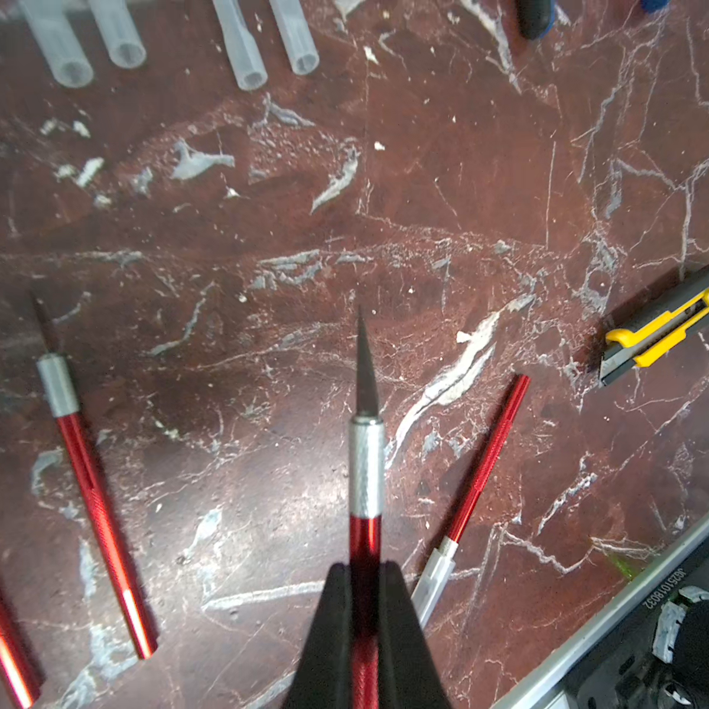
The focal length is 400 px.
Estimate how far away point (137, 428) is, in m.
0.158
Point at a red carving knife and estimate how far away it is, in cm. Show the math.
Position in the image: (51, 363)
Edge pixels: (43, 340), (147, 658)
Apparent span = √((147 − 43)² + (658 − 340)²) = 335 px
Real span ≈ 12.1 cm
Depth = focal length × real span ÷ apparent span = 400 × 12.1 ÷ 335 = 14.4 cm
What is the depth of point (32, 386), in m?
0.144
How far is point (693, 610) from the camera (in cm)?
26.6
